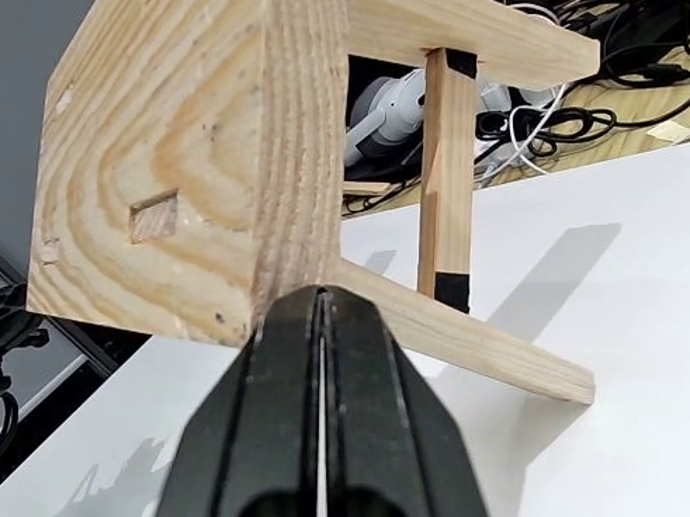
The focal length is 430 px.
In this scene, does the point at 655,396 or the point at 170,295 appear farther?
the point at 655,396

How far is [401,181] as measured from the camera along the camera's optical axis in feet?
2.224

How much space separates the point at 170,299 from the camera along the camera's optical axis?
4.75 inches

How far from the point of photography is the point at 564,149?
1.633 ft

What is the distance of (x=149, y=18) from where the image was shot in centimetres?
15.1

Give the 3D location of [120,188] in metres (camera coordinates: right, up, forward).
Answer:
(-0.082, 0.025, 0.152)

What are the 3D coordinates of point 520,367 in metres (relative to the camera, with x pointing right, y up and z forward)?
(0.076, -0.047, 0.188)

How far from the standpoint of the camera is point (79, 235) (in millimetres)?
183

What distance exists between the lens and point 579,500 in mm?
201

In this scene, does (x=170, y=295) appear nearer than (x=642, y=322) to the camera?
Yes

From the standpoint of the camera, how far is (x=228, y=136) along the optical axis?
10.8 centimetres

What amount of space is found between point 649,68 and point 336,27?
539mm

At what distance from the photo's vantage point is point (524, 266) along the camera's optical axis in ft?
1.172

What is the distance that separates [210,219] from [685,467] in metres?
0.225

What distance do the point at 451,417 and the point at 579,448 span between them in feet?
0.655

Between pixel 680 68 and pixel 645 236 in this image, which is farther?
pixel 680 68

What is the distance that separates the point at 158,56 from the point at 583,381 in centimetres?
24.7

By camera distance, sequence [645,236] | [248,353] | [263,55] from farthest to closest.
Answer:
[645,236] > [263,55] > [248,353]

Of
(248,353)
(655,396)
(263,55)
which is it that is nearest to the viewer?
(248,353)

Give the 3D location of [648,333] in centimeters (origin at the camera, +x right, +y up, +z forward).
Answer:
(17.4, -4.3, 25.4)

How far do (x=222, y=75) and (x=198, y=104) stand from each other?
12mm

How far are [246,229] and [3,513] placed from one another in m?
0.620

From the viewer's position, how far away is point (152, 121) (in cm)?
13.9
